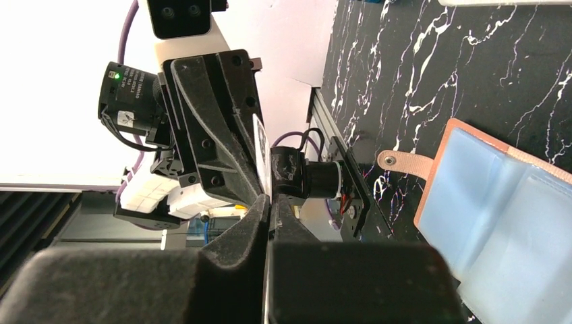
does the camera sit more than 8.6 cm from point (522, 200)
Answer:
Yes.
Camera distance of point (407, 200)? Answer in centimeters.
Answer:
29.9 cm.
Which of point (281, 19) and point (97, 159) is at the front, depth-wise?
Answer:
Point (281, 19).
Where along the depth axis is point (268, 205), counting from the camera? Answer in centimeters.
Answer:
12.3 cm.
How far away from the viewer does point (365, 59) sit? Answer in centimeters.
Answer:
42.4 cm.
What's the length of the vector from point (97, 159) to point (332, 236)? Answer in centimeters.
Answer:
61.2 cm.
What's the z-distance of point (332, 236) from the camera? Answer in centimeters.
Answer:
53.9 cm.
